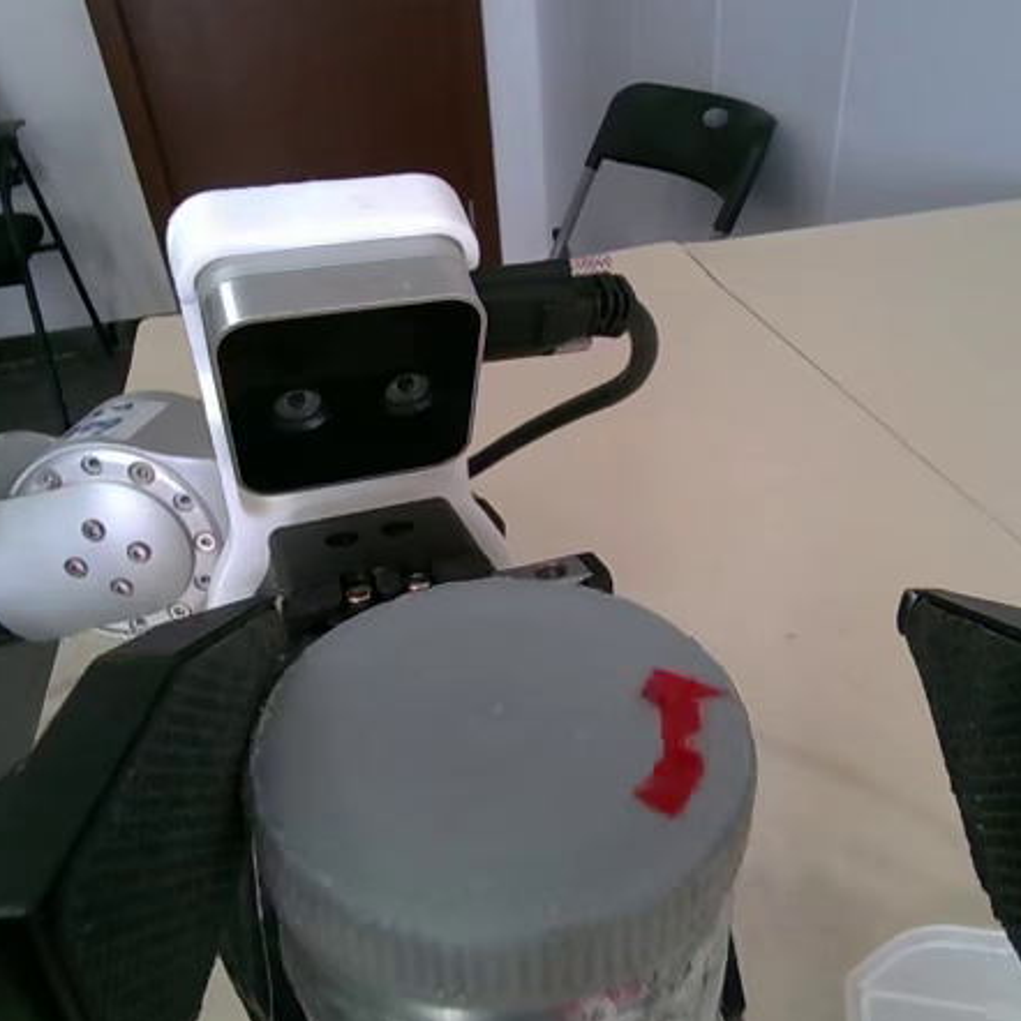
For a two-finger grasp, how wide is the lid, in mm? 43
